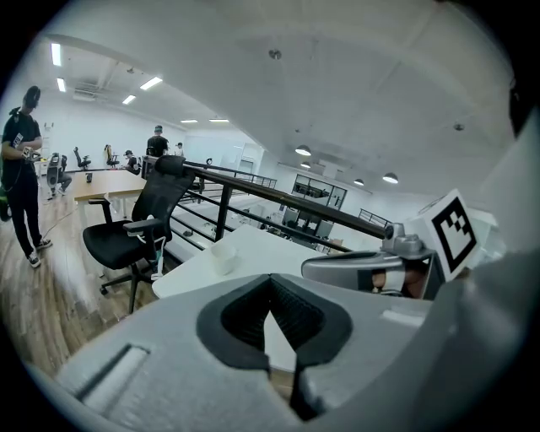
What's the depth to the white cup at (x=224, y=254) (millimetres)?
367 mm.

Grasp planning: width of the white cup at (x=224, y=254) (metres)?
0.068 m.

